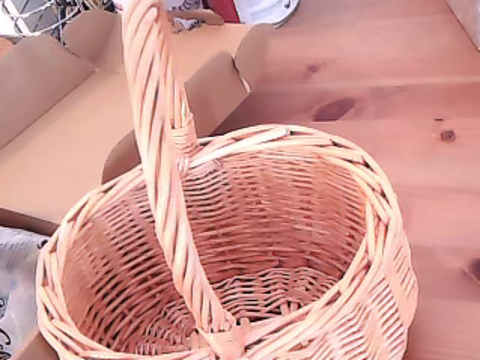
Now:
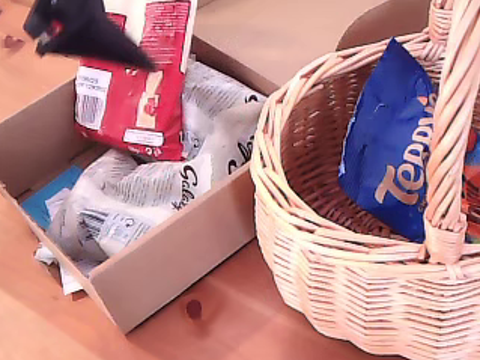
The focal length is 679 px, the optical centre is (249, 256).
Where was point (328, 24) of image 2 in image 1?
[95, 156]
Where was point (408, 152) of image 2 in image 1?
hidden
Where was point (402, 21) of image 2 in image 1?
hidden
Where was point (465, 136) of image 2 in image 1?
[193, 251]
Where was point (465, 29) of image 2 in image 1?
[155, 159]
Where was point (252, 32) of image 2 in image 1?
[29, 181]
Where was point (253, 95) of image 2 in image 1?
[45, 240]
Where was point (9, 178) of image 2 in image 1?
out of view
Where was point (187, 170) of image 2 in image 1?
out of view
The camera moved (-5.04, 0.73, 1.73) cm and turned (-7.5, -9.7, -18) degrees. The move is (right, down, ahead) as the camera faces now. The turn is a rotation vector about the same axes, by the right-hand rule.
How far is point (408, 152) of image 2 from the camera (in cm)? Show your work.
Same point in image 1: hidden, so can't triangulate
Depth ≈ 38.0 cm
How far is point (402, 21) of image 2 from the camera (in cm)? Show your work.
Same point in image 1: hidden, so can't triangulate
Depth ≈ 49.8 cm
